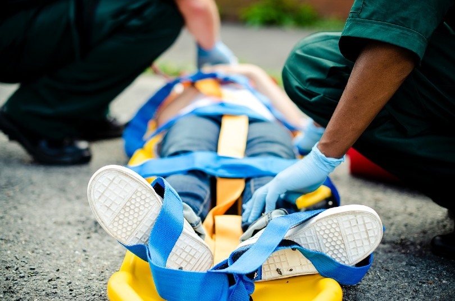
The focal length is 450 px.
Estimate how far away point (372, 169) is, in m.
1.828
